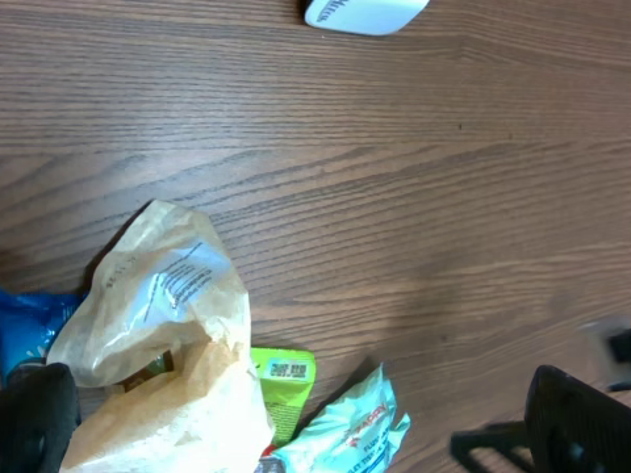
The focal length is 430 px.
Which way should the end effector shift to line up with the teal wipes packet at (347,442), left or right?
I'm going with right.
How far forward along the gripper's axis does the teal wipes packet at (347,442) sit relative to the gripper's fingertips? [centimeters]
Looks like 16.8 centimeters.
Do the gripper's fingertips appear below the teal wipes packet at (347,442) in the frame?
No.
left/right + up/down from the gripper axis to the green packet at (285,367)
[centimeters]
Move 0.7 centimeters left and 16.5 centimeters down.
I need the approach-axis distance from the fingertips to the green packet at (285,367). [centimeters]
18.4 centimeters.
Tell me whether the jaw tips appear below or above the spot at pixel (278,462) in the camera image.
The jaw tips appear above the spot at pixel (278,462) in the camera image.
